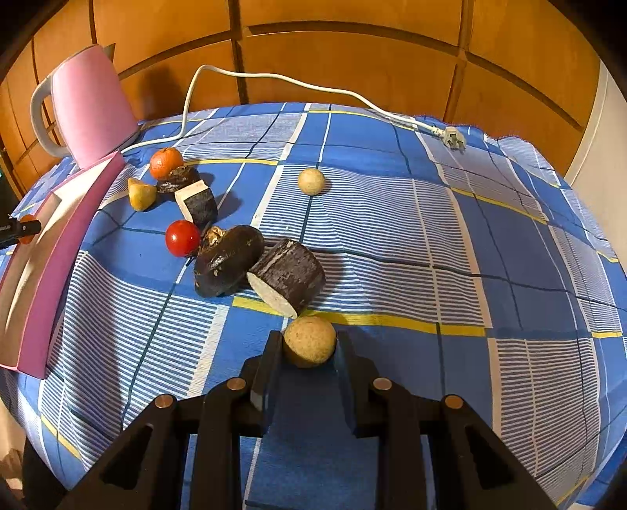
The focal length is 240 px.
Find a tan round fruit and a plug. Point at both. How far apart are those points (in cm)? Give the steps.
Tan round fruit: at (310, 339), depth ≈ 10.8 cm
Plug: at (453, 137), depth ≈ 25.6 cm
Offset across the image ≈ 30.2 cm
Depth offset = 25.6 - 10.8 = 14.8 cm
Distance = √(offset across the image² + depth offset²) = √(30.2² + 14.8²) = 33.6 cm
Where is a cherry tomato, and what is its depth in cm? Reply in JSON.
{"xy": [182, 238], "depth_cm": 14.6}
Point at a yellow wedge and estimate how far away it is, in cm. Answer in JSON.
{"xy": [142, 193], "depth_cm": 17.2}
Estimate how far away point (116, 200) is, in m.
0.185
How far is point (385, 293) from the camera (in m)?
0.143
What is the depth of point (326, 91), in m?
0.292
